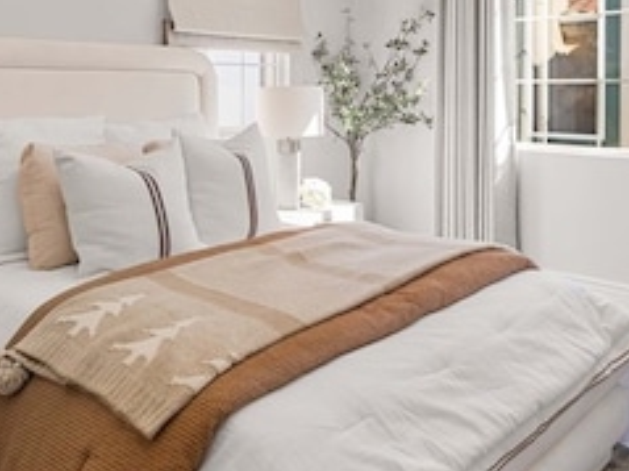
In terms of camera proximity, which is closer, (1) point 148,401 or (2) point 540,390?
(1) point 148,401

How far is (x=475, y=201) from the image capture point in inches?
159

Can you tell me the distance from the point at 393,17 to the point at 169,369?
3.36 metres

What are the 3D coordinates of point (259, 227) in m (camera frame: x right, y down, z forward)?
(-0.22, -0.05, 2.66)

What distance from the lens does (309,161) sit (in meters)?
4.38

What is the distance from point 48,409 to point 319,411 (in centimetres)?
60

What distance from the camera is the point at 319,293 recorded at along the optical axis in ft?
6.18

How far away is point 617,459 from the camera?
252cm

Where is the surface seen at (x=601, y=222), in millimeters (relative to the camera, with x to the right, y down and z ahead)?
(1480, -101, 3795)

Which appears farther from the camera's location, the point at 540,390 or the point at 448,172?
the point at 448,172

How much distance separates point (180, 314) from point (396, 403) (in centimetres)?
53

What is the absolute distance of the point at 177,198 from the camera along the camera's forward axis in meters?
2.35

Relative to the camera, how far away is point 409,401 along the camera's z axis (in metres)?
1.54

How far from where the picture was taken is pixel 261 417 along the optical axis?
1.40m

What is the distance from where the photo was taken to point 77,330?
1662mm

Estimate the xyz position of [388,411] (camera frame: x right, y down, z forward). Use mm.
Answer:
(140, 334, 1492)

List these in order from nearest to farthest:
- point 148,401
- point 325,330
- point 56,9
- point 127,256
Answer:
point 148,401 < point 325,330 < point 127,256 < point 56,9

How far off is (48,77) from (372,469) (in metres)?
2.17

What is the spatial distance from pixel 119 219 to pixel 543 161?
258 cm

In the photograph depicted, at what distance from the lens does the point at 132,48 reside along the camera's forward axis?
10.3ft

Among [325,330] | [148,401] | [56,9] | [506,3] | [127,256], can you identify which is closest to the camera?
[148,401]

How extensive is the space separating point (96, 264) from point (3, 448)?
0.69m

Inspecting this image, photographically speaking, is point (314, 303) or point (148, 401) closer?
point (148, 401)
